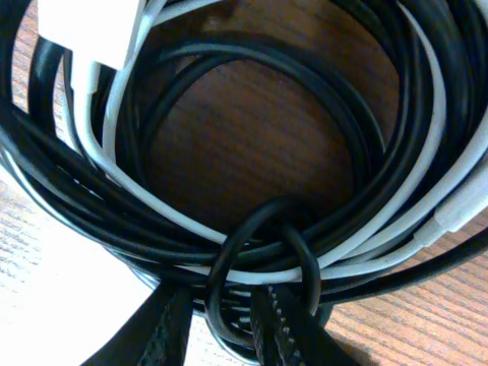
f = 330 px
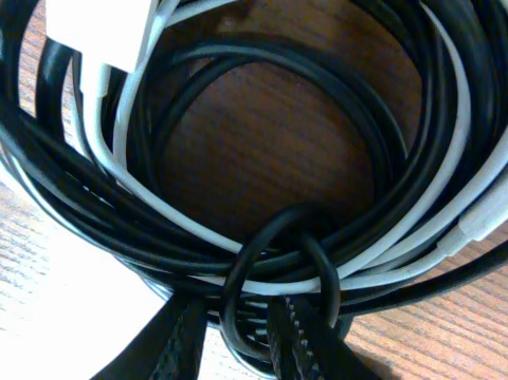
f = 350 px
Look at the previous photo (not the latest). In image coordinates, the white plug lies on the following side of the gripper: left.
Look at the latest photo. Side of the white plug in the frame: left.
